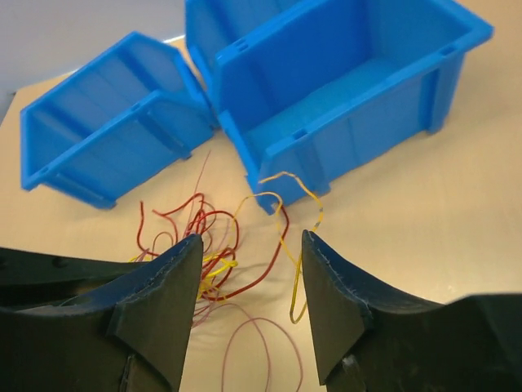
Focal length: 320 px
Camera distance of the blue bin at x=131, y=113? 0.362 m.
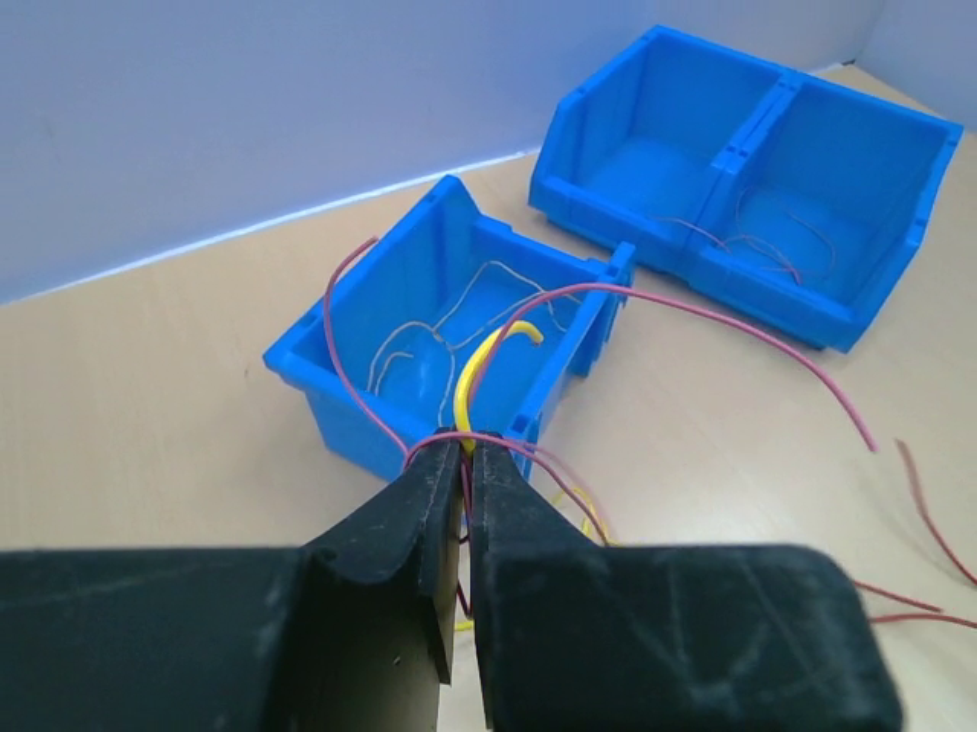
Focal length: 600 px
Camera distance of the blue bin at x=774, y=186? 0.635 m.
